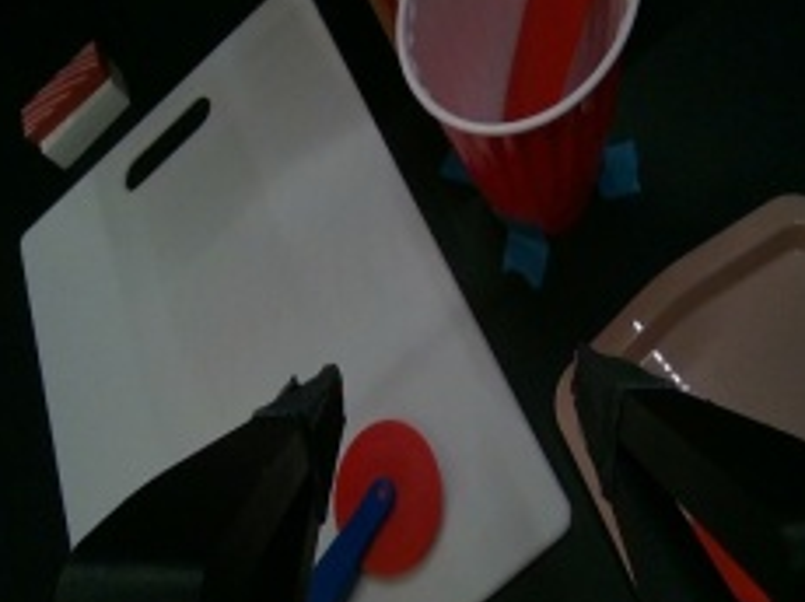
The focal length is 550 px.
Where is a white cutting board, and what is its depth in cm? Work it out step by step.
Position in the image: (264, 257)
Edges: (59, 486), (455, 284)
Size in pixels = sqrt((455 - 59)^2 + (486 - 284)^2) = 445 px
Physical size ≈ 28.2 cm
Distance from the camera = focal length * physical size / size in pixels = 550 * 28.2 / 445 = 34.9 cm
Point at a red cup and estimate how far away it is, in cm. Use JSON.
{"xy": [512, 29], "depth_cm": 28.0}
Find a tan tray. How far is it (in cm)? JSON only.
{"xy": [771, 327], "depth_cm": 25.4}
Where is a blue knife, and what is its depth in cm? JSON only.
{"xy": [337, 586], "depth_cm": 26.7}
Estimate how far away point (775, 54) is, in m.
0.292
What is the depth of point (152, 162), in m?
0.414
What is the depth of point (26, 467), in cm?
37.9
